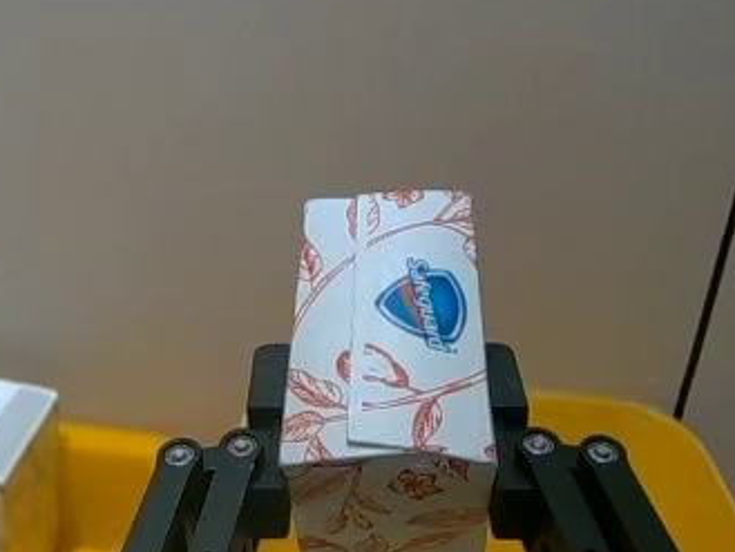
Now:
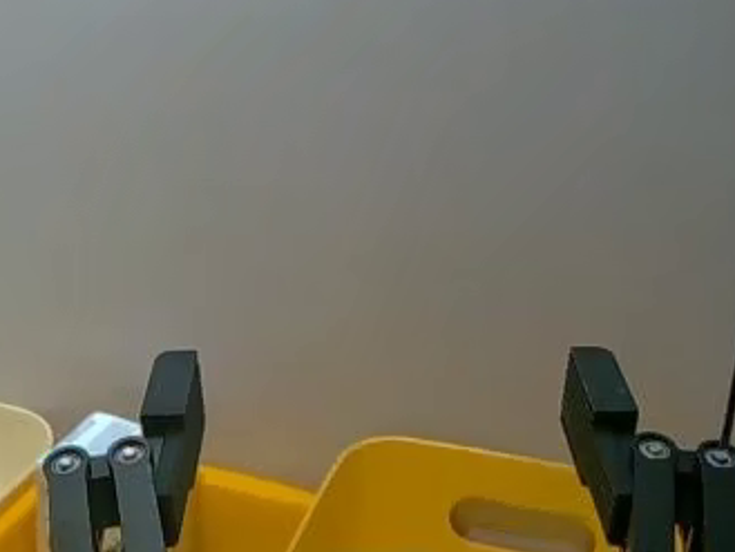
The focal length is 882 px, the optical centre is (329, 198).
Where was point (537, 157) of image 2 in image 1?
[494, 20]
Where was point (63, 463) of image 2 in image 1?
on the gripper
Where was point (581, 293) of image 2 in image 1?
[543, 191]
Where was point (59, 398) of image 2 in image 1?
out of view
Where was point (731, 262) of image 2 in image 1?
[724, 145]
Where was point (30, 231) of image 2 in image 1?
out of view
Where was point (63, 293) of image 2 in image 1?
out of view
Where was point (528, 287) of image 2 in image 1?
[477, 185]
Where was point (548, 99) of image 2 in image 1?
out of view
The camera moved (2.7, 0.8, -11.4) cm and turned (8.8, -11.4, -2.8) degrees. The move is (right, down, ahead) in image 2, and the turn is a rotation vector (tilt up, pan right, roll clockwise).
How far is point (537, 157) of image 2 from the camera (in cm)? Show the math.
Same point in image 1: (494, 20)
Lens distortion: small
With the camera's turn undone = (494, 20) rotated by (-8.8, 11.4, 2.8) degrees = (686, 165)
Shift in x = 686 - 537 = 149 px
Pixels from centre = 686 - 329 = 357 px
Depth = (focal length · move right - pixels from centre · move ahead) / shift = (882 · 2.7 - 357 · (-11.4)) / 149 = (2381.4 - (-4069.8)) / 149 = 6451.2 / 149 = 43.3 cm
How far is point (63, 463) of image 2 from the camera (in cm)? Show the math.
Same point in image 1: it moves with the camera, so can't triangulate
Depth by eye ≈ 14.7 cm
